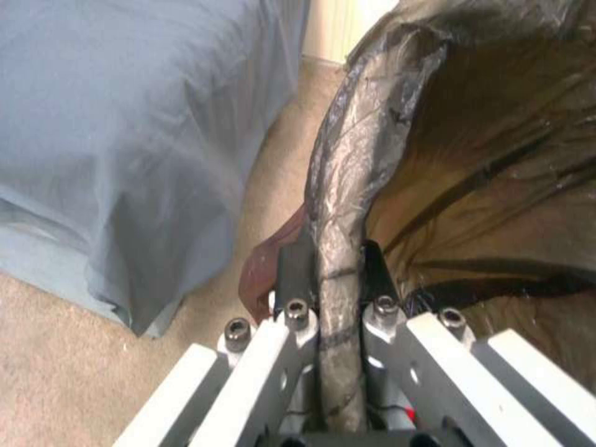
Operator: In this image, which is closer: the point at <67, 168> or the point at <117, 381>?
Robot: point at <67, 168>
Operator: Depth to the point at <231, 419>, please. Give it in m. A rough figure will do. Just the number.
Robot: 0.07
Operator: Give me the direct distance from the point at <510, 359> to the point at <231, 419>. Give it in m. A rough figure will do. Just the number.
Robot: 0.07
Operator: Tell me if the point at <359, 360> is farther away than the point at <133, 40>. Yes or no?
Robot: no
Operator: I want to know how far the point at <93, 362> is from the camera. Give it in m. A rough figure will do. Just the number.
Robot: 0.44
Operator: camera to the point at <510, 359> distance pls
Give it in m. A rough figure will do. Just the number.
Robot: 0.07
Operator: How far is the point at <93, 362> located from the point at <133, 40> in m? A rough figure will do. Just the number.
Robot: 0.35
